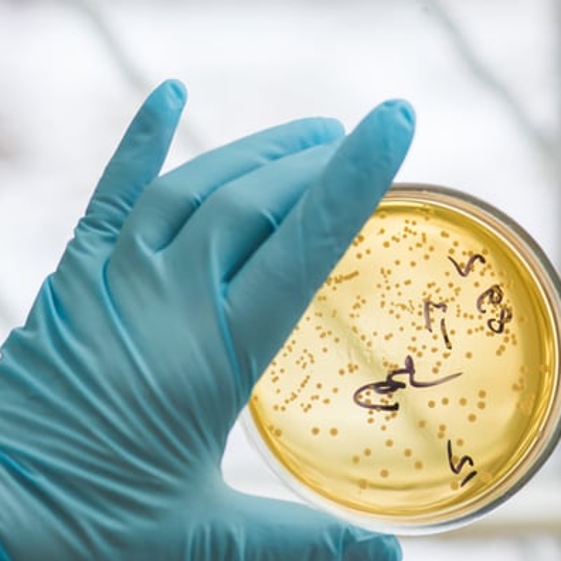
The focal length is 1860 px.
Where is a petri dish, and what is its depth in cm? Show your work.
Location: (422, 369)
Opposite edges: (335, 513), (513, 221)
Size in the image = sqrt((513 - 335)^2 + (513 - 221)^2) = 342 px
Actual size: about 9.0 cm
Distance from the camera = focal length * actual size / size in the image = 1860 * 9.0 / 342 = 48.9 cm
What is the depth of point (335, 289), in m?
0.50
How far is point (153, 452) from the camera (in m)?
0.49
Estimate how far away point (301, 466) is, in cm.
49.1
